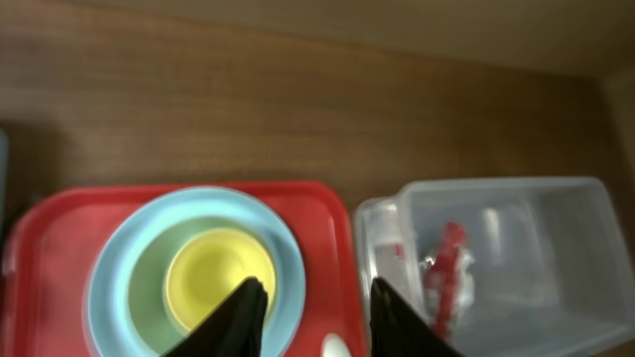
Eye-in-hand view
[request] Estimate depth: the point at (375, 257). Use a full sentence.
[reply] In camera coordinates, the point at (375, 257) has a depth of 33.4 cm.
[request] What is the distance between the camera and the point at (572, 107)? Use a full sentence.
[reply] The point at (572, 107) sits 59.5 cm from the camera.
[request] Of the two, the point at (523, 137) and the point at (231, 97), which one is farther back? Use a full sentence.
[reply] For the point at (523, 137) versus the point at (231, 97), the deeper object is the point at (523, 137).
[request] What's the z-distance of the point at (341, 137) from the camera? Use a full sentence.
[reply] From the lens, the point at (341, 137) is about 39.8 cm away.
